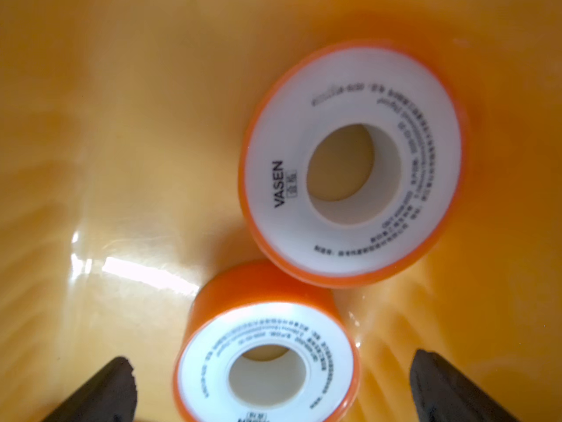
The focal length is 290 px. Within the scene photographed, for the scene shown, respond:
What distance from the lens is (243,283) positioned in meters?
0.116

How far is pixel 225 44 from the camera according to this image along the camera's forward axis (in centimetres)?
10.0

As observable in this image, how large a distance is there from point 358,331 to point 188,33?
137 millimetres

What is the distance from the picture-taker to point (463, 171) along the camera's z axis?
0.103 m

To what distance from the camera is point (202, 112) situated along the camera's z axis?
0.348ft

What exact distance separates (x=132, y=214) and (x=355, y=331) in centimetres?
11.2

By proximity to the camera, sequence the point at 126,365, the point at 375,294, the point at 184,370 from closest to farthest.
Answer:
the point at 126,365
the point at 184,370
the point at 375,294

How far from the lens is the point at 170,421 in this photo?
0.152 m

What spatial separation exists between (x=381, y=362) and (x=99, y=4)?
0.172 metres

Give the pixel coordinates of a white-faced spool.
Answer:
[267, 373]

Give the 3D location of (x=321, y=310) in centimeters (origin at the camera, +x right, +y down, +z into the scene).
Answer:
(1.5, 3.5, 11.2)

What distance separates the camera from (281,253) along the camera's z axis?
4.13 inches

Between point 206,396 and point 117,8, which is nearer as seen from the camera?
point 117,8

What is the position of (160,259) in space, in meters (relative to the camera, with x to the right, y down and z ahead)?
(-0.050, 0.019, 0.122)

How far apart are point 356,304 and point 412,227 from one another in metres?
0.049

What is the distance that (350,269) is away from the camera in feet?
0.360

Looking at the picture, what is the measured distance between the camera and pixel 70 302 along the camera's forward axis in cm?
12.4

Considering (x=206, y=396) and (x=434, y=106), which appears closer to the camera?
(x=434, y=106)
